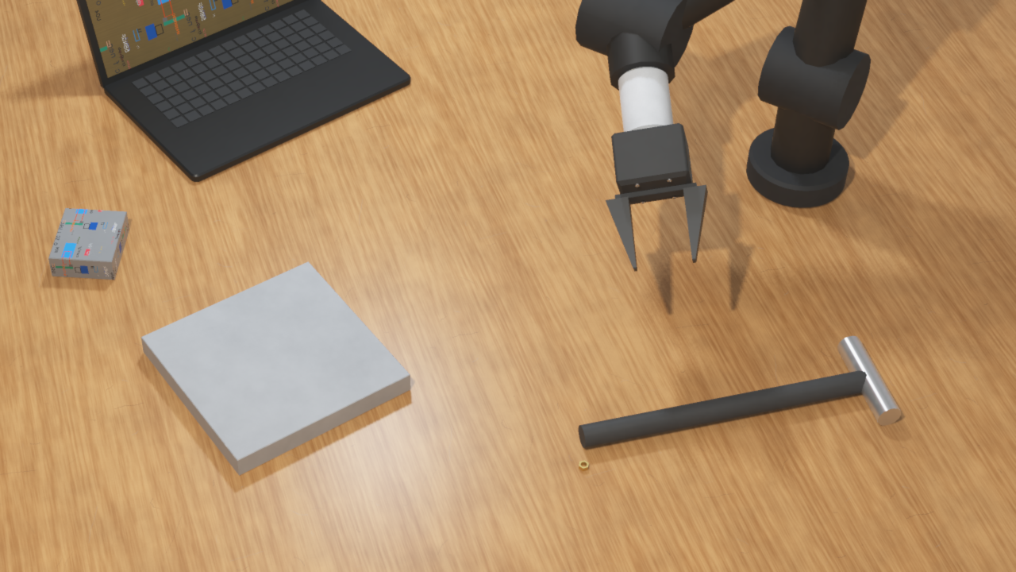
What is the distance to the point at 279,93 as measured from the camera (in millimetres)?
2291

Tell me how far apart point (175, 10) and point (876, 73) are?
3.006 ft

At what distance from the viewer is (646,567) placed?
70.80 inches

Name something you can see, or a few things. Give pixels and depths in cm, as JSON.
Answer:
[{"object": "laptop", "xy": [232, 73], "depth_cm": 231.6}]

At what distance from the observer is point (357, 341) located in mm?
1971

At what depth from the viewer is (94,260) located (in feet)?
6.697

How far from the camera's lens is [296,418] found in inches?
74.40

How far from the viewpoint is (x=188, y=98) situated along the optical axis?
89.63 inches

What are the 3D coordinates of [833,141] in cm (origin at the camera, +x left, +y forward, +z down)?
(-40.1, 222.1, -17.7)

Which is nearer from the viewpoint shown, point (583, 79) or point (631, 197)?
point (631, 197)

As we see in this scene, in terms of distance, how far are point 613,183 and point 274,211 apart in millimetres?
412

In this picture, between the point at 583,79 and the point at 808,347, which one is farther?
the point at 583,79

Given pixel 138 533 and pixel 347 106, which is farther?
pixel 347 106

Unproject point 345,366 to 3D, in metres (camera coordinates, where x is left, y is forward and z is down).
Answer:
(0.175, 1.944, 0.087)

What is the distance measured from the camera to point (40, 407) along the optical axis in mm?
1923

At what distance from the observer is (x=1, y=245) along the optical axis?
209.5 cm

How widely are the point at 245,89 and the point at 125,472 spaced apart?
0.619m

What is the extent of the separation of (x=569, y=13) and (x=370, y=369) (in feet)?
2.371
